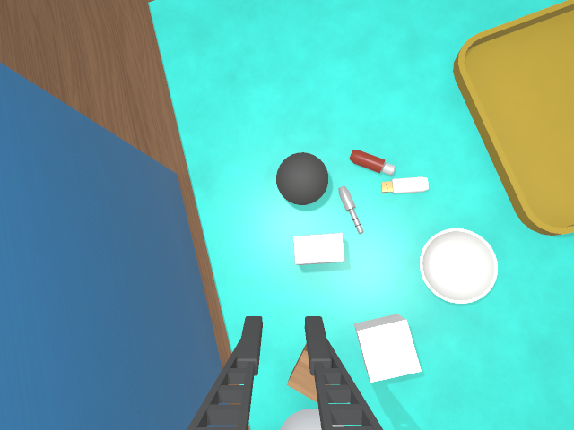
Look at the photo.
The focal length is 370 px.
Q: Is the surface at 163,291 less than 0.4 metres out from the lens? Answer yes or no.
A: No
Q: How far is the USB stick located at 405,185 from me, looking through this camera?
A: 0.416 metres
Q: Camera distance of the bowl located at 458,265?
A: 0.402 metres
Q: Tell me the distance between the camera and the block located at 318,249.
A: 0.381 metres
